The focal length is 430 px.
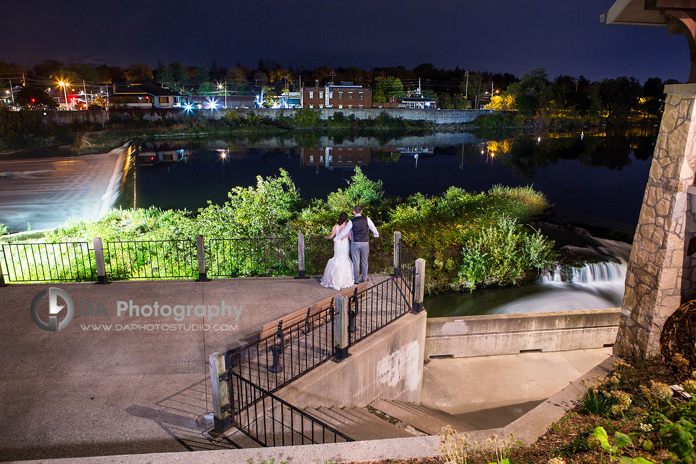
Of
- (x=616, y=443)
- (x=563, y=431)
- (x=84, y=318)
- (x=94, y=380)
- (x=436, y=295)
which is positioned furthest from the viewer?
(x=436, y=295)

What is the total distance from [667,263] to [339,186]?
3587 cm

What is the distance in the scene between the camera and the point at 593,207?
3369cm

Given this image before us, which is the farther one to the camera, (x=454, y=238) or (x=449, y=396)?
(x=454, y=238)

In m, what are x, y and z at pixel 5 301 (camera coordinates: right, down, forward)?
(-7.14, 1.45, 8.89)

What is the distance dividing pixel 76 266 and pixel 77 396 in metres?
6.25

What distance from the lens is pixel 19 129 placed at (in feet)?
172

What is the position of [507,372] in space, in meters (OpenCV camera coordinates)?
(3.85, 3.39, 10.30)

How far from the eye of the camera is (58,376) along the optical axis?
641 centimetres

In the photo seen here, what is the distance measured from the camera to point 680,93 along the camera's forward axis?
608 centimetres

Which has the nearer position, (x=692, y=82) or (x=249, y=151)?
(x=692, y=82)

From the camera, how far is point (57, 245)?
13.8 meters

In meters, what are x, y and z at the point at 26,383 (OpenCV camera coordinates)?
(-4.71, 2.22, 6.25)

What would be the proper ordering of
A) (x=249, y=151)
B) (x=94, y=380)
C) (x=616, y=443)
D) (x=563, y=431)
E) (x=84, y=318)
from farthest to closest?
(x=249, y=151) → (x=84, y=318) → (x=94, y=380) → (x=563, y=431) → (x=616, y=443)

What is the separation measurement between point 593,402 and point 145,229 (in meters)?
17.2

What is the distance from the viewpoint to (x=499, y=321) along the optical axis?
10.7 m

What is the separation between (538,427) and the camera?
5.52m

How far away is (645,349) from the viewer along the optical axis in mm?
6801

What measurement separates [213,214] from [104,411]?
10457mm

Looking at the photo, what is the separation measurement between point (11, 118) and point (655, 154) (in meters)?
65.8

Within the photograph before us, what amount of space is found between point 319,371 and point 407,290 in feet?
11.2

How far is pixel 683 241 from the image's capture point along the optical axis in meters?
6.32
